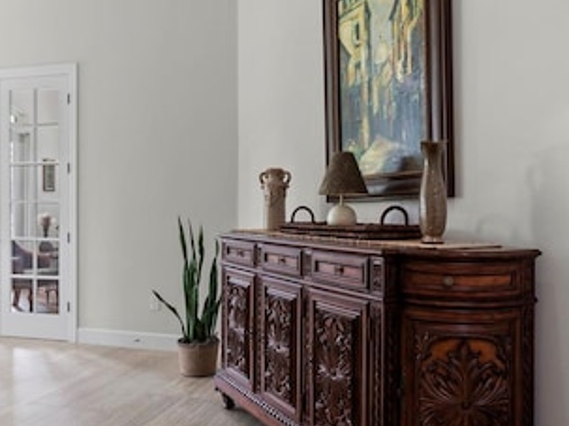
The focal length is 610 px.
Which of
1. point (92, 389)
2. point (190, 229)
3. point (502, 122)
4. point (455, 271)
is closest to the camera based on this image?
point (455, 271)

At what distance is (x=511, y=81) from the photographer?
2371 mm

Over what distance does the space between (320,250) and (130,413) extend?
1.69 metres

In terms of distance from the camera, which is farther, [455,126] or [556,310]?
[455,126]

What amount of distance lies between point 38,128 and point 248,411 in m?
3.53

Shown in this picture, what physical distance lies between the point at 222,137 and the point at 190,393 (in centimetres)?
205

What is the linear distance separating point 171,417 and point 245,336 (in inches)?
26.2

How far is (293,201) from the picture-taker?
13.2 ft

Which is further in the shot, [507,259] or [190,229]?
[190,229]

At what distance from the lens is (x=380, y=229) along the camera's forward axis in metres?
2.73

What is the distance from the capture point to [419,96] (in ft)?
9.20

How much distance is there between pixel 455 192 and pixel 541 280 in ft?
1.88

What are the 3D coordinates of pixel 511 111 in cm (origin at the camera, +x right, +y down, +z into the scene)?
(87, -38, 237)

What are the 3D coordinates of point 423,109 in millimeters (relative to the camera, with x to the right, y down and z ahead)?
(619, -458, 2764)

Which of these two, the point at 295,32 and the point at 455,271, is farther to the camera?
the point at 295,32

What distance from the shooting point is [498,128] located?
2.43m

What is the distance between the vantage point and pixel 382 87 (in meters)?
3.08

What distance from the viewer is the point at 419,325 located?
2080 mm

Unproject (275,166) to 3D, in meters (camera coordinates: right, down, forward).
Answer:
(-0.07, -0.32, 4.29)

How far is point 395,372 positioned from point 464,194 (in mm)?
881

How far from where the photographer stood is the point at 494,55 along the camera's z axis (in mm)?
2447

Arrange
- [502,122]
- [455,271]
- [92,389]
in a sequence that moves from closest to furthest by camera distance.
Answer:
1. [455,271]
2. [502,122]
3. [92,389]

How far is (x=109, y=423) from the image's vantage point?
3.27 m
